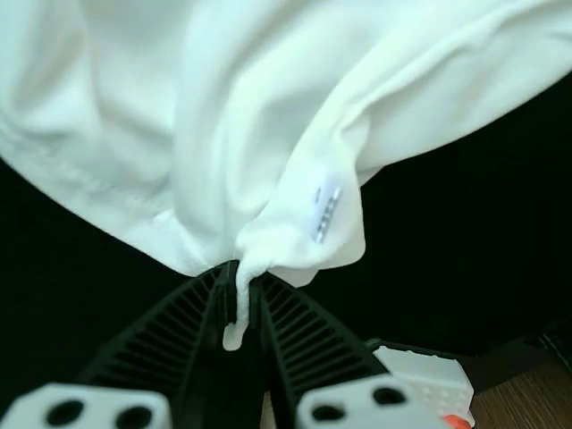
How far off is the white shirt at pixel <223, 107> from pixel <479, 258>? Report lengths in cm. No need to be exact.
12 cm.
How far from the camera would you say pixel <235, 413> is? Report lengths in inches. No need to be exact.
8 in.
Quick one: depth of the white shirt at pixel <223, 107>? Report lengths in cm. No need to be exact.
15 cm.
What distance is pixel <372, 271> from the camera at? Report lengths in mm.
174 mm.
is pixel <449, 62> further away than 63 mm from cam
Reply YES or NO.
YES.
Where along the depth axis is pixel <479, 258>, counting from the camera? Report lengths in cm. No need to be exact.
17 cm.
